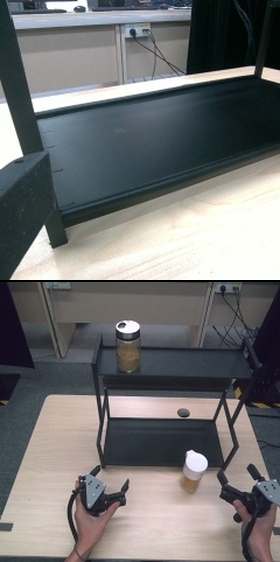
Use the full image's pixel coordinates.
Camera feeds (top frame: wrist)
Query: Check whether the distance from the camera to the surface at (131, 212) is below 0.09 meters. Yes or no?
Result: no
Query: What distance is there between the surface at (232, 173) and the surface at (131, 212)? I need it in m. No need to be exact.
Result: 0.09 meters
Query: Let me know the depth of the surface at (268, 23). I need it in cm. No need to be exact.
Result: 37 centimeters
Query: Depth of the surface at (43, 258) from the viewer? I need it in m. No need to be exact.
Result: 0.14 meters
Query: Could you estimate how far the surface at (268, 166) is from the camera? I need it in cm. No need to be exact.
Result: 22 centimeters
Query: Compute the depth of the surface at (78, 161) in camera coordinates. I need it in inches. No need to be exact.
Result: 8 inches
